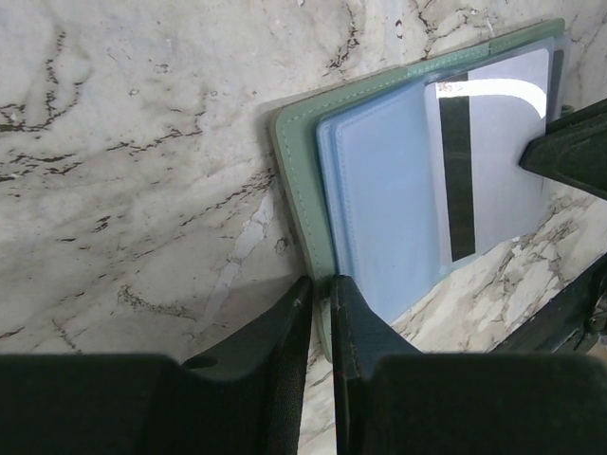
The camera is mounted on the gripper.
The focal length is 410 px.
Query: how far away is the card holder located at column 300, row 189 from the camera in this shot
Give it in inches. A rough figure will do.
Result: 5 in
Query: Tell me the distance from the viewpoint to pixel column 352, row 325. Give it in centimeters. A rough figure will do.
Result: 9 cm
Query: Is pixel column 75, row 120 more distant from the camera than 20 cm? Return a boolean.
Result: False
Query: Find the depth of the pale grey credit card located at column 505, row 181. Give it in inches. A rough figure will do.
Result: 7 in
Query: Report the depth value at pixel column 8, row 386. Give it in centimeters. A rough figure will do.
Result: 3 cm
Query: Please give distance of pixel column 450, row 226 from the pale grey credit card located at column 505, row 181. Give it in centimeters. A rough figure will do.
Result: 4 cm
